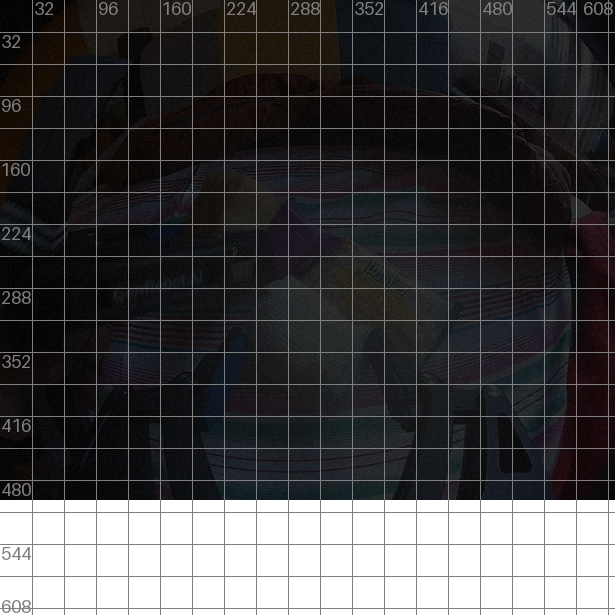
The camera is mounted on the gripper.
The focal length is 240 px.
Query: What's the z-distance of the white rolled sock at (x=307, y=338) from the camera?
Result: 108 millimetres
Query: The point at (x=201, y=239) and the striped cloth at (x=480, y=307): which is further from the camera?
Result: the striped cloth at (x=480, y=307)
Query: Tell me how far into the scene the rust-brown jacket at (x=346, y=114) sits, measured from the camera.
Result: 225 millimetres
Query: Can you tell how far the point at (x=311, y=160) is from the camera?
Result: 248 millimetres
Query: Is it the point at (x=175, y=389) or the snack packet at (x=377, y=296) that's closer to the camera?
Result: the point at (x=175, y=389)
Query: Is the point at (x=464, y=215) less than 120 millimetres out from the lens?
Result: no
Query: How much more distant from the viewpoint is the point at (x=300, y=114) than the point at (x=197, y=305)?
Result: 73 millimetres
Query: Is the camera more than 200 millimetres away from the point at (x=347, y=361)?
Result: no
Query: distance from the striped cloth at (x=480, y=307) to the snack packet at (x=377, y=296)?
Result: 95 millimetres
